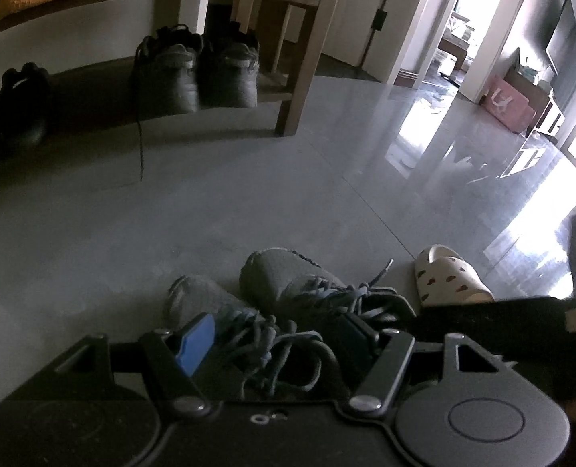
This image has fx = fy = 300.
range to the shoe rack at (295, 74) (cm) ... 46.8
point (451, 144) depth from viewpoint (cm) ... 80.3
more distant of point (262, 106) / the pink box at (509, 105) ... pink box at (509, 105)
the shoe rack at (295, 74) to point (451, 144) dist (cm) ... 59.8
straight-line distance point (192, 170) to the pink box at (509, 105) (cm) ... 212.4
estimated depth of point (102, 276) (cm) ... 27.6
